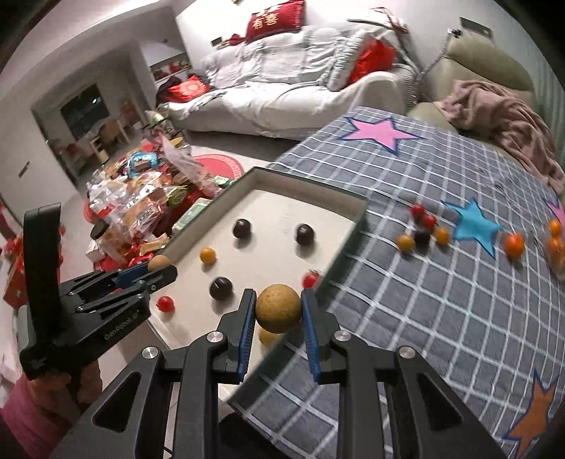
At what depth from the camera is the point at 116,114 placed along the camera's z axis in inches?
128.86

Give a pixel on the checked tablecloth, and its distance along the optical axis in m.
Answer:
(441, 304), 0.187 m

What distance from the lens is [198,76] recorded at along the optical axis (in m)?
2.036

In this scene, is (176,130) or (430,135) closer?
(430,135)

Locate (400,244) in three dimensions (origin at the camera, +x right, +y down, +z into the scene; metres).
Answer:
(0.153, 0.004, 0.239)

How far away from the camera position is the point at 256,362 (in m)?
0.197

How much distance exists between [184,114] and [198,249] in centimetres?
226.6

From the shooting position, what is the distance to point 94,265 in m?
0.679

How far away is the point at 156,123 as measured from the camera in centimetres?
189.9

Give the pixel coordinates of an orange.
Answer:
(514, 245)

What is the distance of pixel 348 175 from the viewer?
1.170ft

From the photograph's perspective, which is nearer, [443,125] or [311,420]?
[311,420]

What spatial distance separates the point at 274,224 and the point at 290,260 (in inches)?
2.65

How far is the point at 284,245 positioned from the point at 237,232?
2.63 inches

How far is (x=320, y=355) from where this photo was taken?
0.070m

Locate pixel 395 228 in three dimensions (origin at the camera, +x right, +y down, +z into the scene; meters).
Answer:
(0.162, -0.018, 0.265)

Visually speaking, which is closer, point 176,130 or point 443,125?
point 443,125

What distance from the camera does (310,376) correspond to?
0.179m

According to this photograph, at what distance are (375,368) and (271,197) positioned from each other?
316 mm
